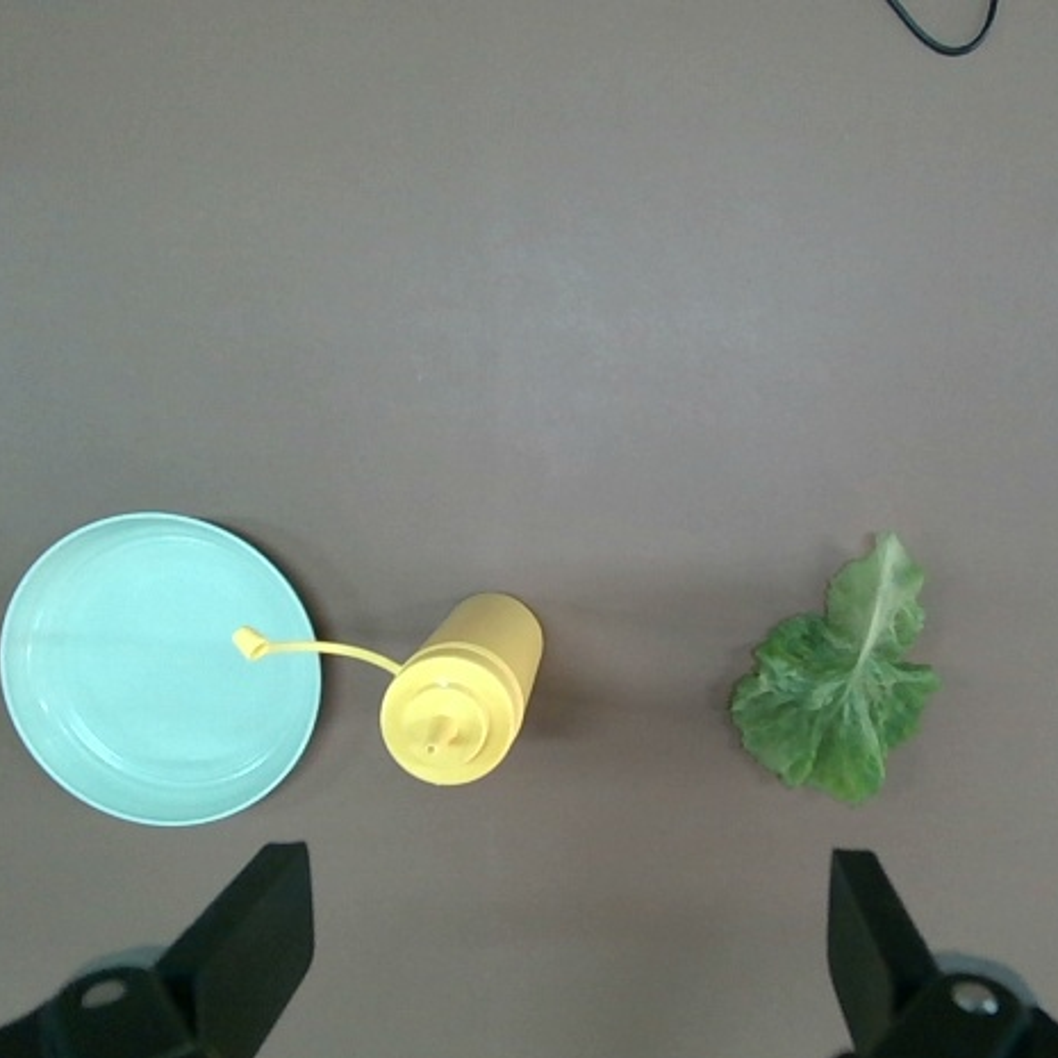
### Tell me the distance between the camera and the lettuce leaf.
(1) 26 cm (2) 13 cm (3) 113 cm (4) 55 cm
(4) 55 cm

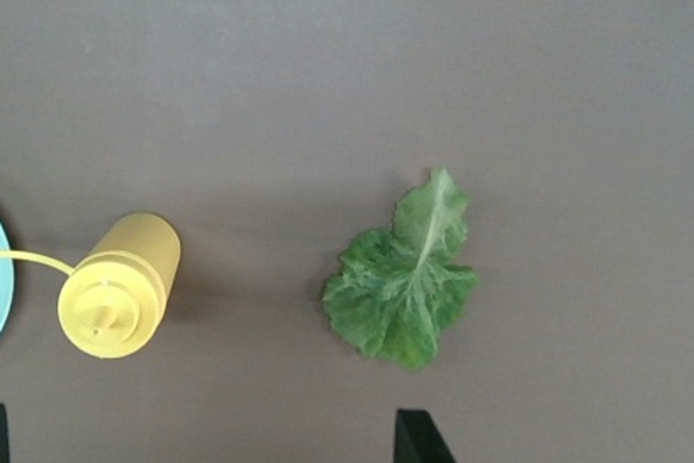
### Tell me the distance between the camera and the lettuce leaf.
(1) 88 cm (2) 54 cm
(2) 54 cm

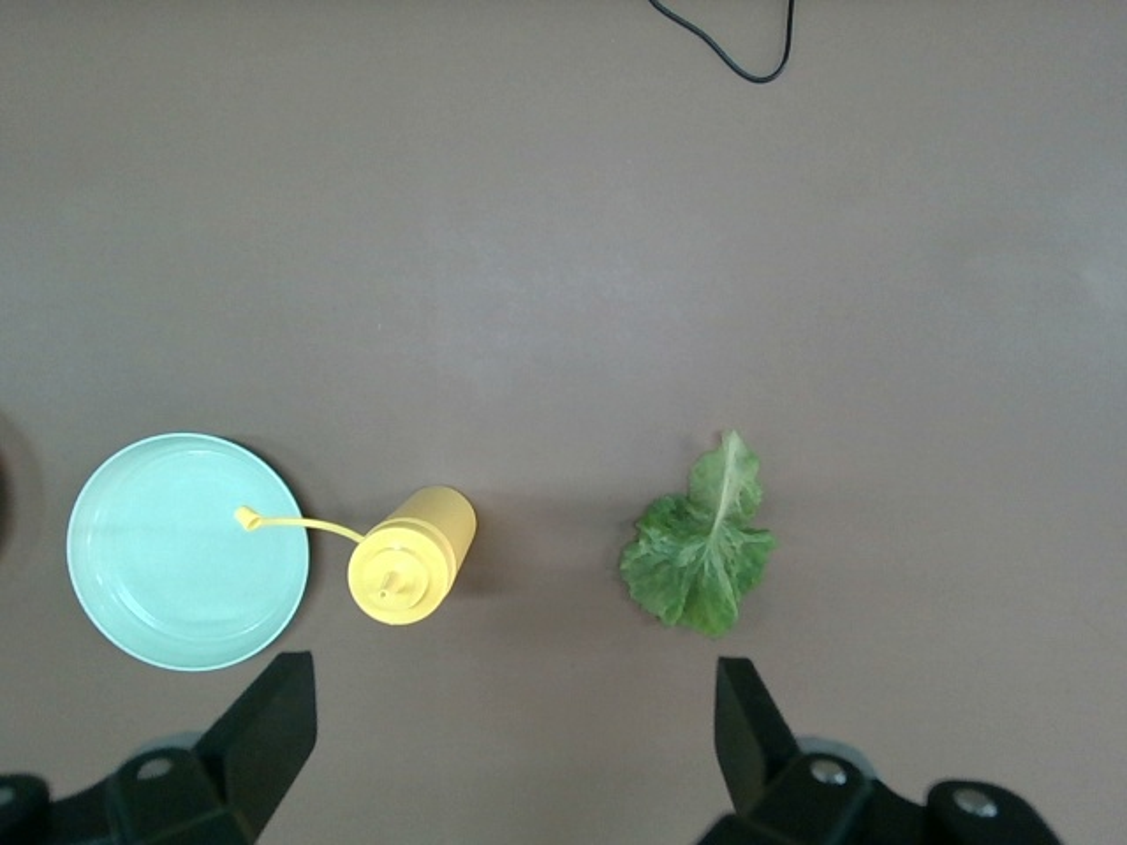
### Tell me the distance between the camera and the yellow bottle.
(1) 41 cm (2) 75 cm
(1) 41 cm

